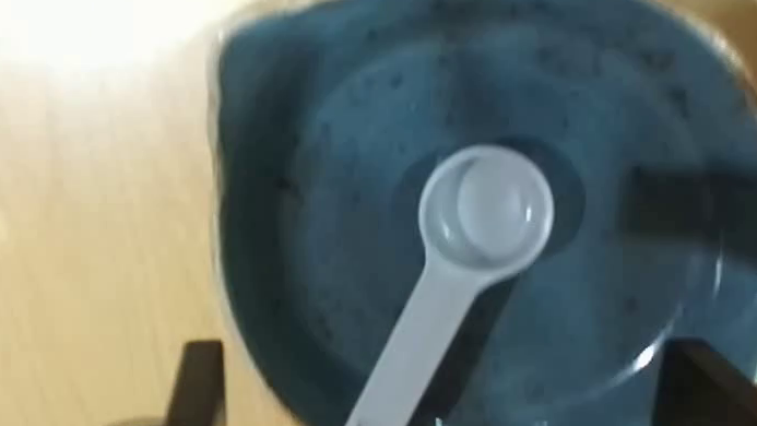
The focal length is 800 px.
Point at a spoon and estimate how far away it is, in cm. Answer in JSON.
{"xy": [487, 196], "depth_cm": 27.0}
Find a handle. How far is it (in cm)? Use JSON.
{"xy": [448, 288], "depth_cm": 27.0}
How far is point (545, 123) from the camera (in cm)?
26.4
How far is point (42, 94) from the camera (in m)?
0.316
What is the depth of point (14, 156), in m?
0.330
